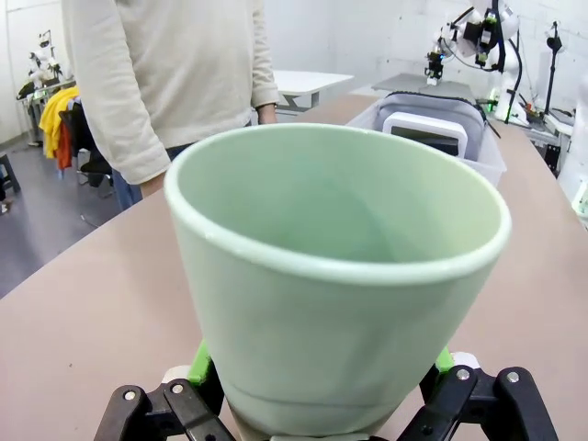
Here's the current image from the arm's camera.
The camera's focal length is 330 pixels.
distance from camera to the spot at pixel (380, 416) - 0.09 m
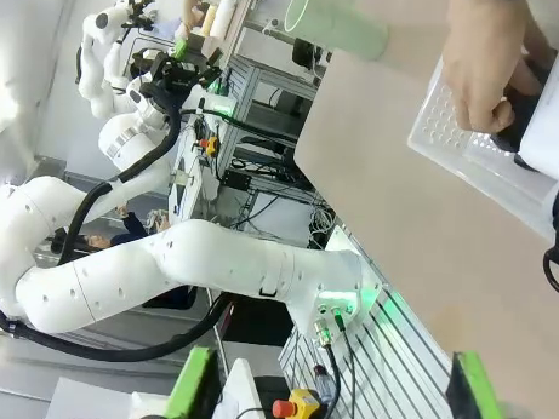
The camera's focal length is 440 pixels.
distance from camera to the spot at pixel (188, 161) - 2.23 m
